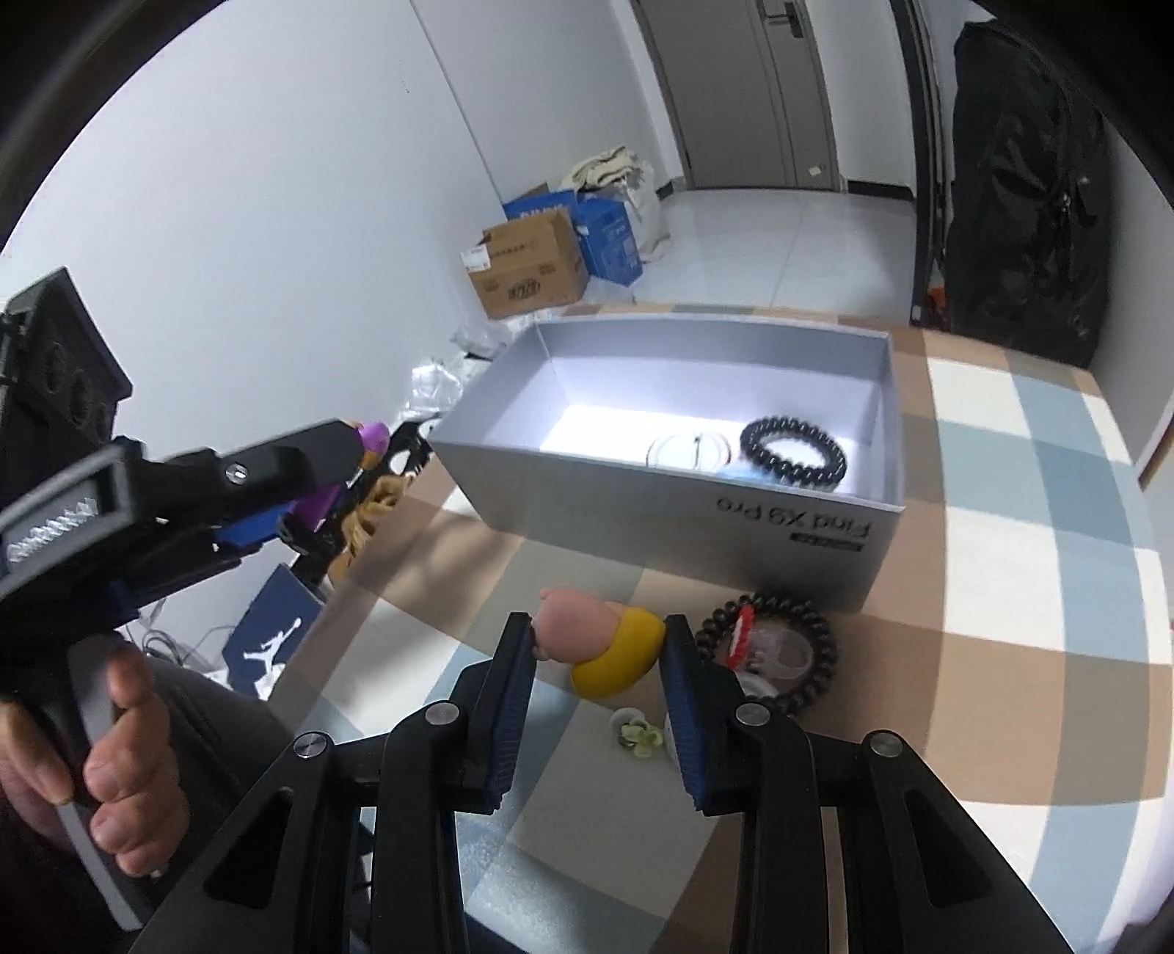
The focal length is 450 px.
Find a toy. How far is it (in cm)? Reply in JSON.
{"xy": [609, 643], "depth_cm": 10.9}
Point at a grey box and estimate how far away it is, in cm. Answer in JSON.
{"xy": [756, 534], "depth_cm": 13.7}
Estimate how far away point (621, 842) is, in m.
0.12
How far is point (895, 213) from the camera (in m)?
1.35
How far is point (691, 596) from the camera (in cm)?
17.4
